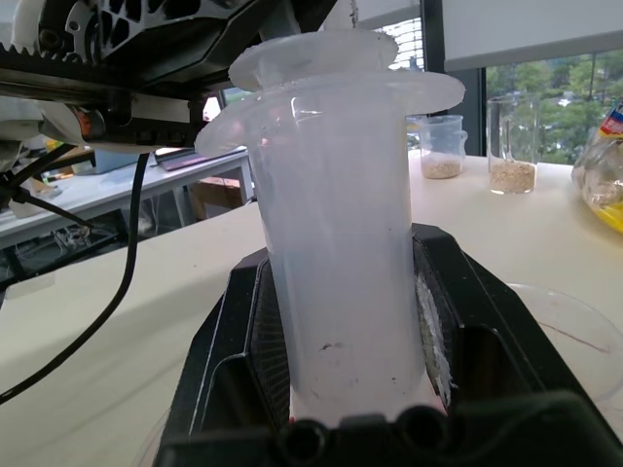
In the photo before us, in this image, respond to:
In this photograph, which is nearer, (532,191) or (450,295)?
(450,295)

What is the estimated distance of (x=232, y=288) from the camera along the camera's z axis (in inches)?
3.09

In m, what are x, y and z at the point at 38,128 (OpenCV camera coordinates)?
(-0.144, -0.056, 0.204)

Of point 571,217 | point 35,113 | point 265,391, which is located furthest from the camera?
point 571,217

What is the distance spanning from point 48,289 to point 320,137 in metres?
0.511

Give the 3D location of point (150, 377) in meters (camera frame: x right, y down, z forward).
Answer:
(-0.112, 0.103, 0.271)

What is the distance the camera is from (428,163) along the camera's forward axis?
63.1cm

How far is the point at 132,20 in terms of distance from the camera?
0.276 feet

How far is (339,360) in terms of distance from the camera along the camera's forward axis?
81 mm

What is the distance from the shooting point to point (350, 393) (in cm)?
8.2

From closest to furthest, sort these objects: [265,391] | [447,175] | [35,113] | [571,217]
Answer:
[265,391]
[35,113]
[571,217]
[447,175]

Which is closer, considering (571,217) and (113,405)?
(113,405)

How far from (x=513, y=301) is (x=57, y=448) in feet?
0.880

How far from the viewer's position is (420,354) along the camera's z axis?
0.279ft

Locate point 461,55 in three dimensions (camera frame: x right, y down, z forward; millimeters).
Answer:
(331, -381, 826)

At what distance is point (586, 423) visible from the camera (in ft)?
0.171

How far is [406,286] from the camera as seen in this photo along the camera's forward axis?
81mm

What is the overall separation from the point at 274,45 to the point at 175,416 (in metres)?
0.067

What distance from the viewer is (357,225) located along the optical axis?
7.5 cm

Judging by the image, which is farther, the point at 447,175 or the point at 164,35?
the point at 447,175

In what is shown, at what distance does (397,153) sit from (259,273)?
38 millimetres

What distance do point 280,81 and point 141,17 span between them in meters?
0.033

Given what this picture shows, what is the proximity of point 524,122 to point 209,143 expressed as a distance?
1.654 ft
